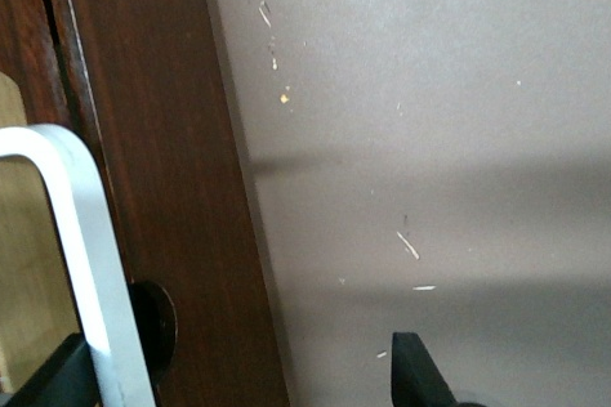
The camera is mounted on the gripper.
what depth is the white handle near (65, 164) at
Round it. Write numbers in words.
thirteen centimetres

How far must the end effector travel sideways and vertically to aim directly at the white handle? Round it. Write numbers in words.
left: five centimetres, up: six centimetres

